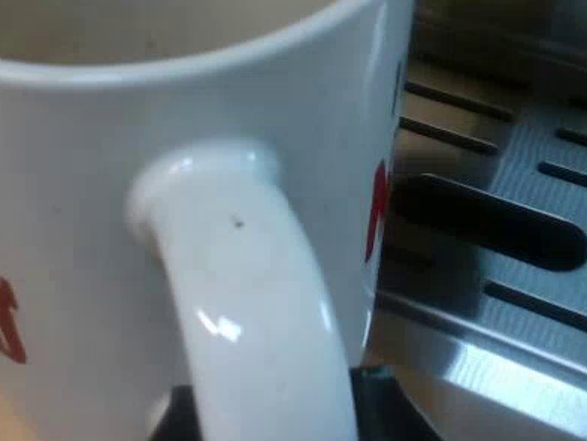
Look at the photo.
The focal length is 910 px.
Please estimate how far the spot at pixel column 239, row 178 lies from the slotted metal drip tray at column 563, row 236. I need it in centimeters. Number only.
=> 17.3
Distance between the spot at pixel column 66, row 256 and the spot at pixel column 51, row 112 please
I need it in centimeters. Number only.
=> 2.5
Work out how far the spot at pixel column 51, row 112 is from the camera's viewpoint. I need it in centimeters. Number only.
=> 10.2
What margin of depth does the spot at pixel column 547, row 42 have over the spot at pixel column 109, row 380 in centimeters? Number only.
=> 15.4
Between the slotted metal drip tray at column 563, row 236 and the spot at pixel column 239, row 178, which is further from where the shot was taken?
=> slotted metal drip tray at column 563, row 236
